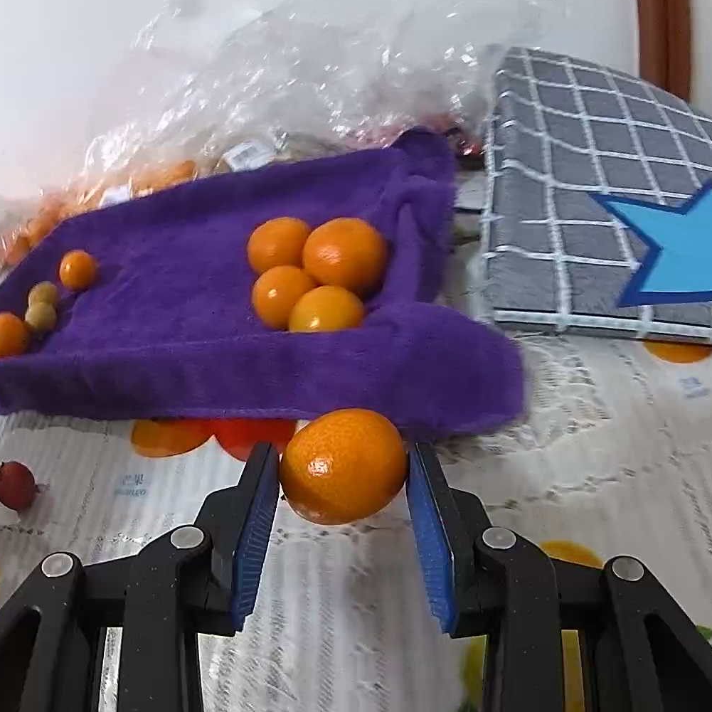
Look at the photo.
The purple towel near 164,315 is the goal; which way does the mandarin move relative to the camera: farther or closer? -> farther
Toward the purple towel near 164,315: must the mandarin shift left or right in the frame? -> left
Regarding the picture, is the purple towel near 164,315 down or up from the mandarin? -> up
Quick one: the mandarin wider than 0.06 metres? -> no
